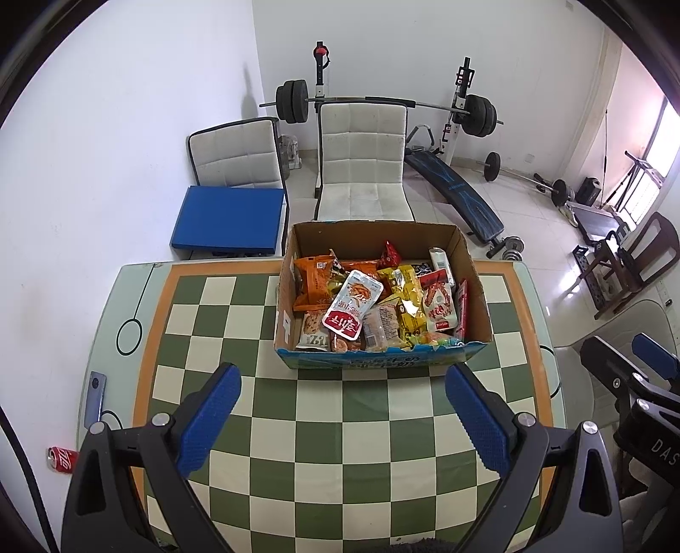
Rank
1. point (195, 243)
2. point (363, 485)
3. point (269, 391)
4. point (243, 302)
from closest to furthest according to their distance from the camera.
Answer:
point (363, 485)
point (269, 391)
point (243, 302)
point (195, 243)

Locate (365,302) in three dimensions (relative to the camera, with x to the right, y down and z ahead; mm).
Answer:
(43, 29, 476)

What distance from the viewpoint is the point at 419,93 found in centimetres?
152.4

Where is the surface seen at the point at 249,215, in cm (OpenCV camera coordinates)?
(-37.6, -29.3, 98.8)

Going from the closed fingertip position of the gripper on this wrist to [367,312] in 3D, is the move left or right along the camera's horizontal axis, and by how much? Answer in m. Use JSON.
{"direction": "right", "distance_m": 0.045}

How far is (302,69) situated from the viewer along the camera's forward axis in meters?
1.362

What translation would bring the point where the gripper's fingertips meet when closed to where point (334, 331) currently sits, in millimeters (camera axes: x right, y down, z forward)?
(-13, 41, 311)

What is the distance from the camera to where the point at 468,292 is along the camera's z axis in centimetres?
44.4

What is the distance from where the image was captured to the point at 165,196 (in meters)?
0.779

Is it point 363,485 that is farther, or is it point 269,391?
point 269,391

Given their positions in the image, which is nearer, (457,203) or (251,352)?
(251,352)

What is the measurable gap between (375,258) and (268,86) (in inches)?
70.39

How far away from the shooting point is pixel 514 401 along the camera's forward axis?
0.394 metres

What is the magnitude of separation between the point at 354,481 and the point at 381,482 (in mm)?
45

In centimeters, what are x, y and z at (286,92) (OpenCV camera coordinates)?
(-34.5, -119.9, 125.3)

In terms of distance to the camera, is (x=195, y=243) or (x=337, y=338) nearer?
(x=337, y=338)

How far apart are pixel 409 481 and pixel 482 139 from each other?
250.5 centimetres

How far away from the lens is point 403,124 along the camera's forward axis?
3.214 feet

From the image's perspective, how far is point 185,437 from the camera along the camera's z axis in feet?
0.205

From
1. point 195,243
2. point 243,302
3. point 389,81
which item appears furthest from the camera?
point 389,81

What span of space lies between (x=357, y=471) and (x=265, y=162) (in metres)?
1.088

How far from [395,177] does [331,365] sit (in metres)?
1.083

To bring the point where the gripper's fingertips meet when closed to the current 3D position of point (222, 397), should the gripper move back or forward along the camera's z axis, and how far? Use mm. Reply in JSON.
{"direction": "back", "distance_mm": 37}

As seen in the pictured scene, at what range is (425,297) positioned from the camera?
461mm

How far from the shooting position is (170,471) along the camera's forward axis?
0.046 m

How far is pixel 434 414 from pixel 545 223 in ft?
7.624

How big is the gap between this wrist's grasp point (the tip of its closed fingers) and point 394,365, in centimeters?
32.7
